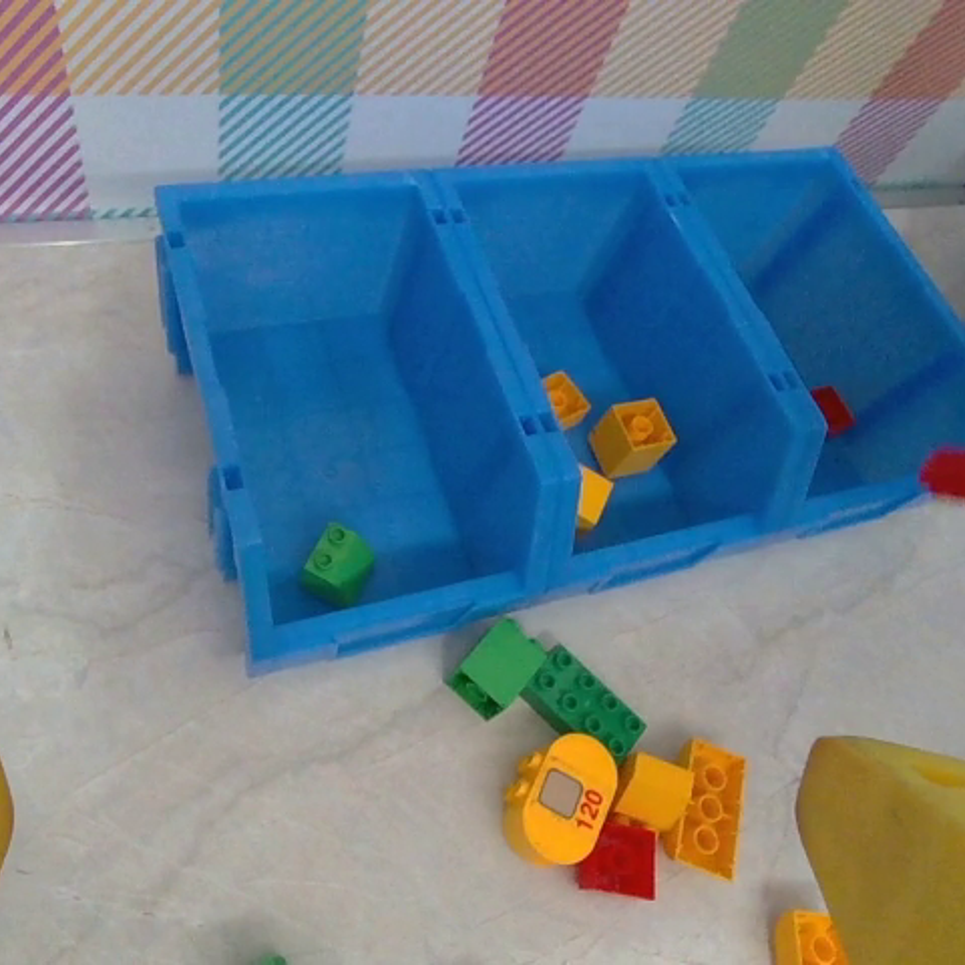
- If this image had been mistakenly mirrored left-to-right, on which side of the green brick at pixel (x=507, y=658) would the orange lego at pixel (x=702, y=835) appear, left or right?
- Left
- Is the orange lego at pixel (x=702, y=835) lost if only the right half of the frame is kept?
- No
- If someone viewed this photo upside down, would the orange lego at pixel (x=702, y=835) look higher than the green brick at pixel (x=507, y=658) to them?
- Yes
